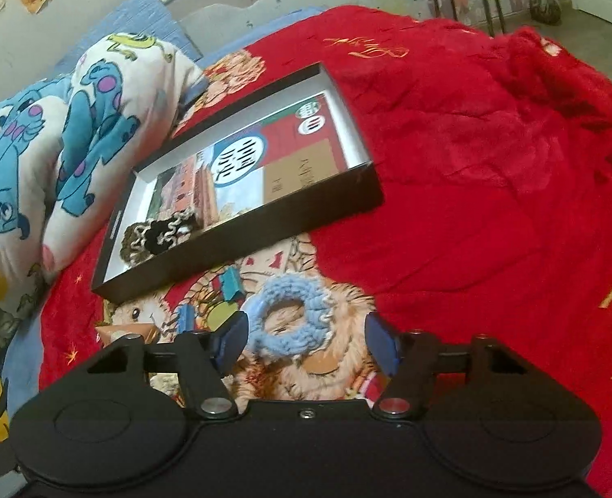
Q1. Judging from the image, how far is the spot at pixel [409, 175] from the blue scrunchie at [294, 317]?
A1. 14 cm

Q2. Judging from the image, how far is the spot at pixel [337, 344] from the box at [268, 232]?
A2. 10 cm

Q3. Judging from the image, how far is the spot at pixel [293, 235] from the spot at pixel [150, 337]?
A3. 16 cm

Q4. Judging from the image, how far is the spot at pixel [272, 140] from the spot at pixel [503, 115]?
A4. 24 cm

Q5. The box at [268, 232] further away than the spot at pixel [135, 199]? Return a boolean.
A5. false

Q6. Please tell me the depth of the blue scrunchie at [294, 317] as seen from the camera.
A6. 20 cm

